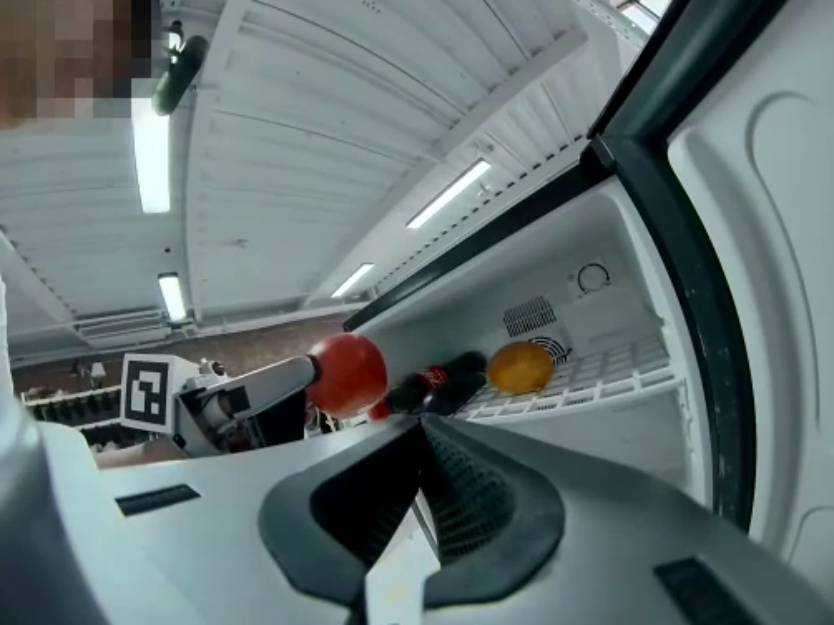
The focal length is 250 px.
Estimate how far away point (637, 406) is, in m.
0.283
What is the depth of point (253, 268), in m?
2.925
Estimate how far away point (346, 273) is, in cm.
387.5
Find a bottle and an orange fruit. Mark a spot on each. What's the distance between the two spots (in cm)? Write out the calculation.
Bottle: pixel (441, 393), depth ≈ 30.9 cm
Orange fruit: pixel (520, 366), depth ≈ 26.3 cm
Gap in the image plane ≈ 9.8 cm
Depth gap = 30.9 − 26.3 = 4.6 cm
Total distance = √(gap in the image plane² + depth gap²) = √(9.8² + 4.6²) = 10.8 cm
